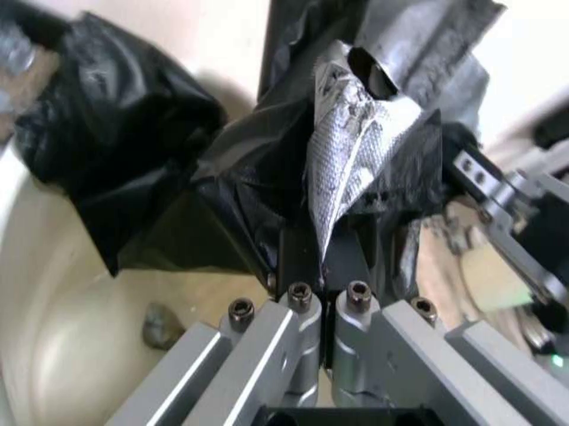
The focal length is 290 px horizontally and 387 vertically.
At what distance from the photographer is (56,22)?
0.41 meters

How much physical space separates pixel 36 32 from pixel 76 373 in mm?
362

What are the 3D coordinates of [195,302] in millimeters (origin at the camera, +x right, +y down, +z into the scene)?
(-125, 92, 401)

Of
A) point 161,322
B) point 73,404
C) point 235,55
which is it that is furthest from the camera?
point 235,55

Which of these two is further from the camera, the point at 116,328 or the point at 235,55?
the point at 235,55

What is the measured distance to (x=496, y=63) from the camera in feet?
2.39

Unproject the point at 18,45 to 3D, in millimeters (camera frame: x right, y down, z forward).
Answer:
(-374, -178, 398)

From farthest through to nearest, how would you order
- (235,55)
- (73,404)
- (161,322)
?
(235,55) → (161,322) → (73,404)

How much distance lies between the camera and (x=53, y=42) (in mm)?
421

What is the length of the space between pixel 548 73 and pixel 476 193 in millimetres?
881

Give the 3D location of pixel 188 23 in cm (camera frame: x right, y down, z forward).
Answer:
(-15.6, -23.2, 46.3)

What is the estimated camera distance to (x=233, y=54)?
1.734 ft

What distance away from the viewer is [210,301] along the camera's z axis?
0.39m

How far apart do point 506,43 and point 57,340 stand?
3.157 feet

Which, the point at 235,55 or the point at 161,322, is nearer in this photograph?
the point at 161,322

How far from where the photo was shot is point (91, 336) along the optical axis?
1.135ft

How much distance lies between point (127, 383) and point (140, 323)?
5.6 cm

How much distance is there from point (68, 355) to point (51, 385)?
0.99 inches

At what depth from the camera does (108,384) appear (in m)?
0.35

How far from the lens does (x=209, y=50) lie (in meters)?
0.51

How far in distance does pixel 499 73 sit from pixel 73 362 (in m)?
1.02

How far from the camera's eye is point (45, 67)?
0.42 m
